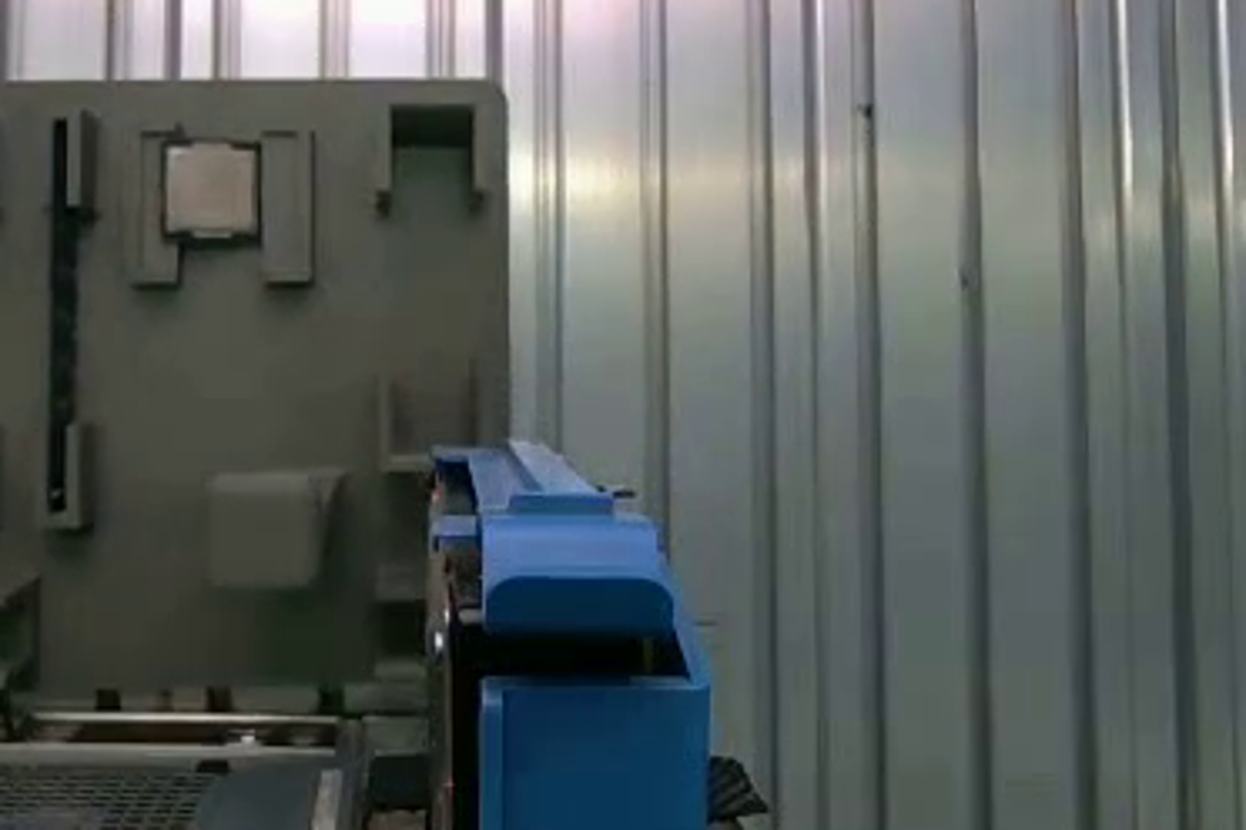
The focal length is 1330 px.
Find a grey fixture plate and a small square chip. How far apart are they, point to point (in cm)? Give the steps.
Grey fixture plate: at (219, 396), depth ≈ 47.7 cm
Small square chip: at (205, 189), depth ≈ 47.2 cm
Difference in the image plane ≈ 7.4 cm
Depth difference = 47.7 − 47.2 = 0.5 cm
Distance = √(difference in the image plane² + depth difference²) = √(7.4² + 0.5²) = 7.4 cm
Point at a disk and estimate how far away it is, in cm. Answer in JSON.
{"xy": [571, 761], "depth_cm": 11.8}
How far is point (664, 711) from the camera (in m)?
0.119
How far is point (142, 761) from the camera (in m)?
0.408
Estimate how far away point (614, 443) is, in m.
0.492
